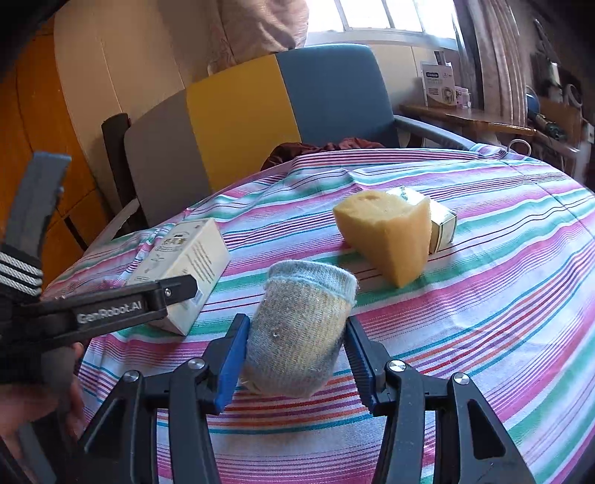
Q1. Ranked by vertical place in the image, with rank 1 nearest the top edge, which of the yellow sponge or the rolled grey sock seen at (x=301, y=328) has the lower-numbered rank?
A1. the yellow sponge

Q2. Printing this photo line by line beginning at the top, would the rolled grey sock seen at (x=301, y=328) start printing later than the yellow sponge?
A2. yes

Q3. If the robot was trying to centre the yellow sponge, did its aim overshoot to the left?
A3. yes

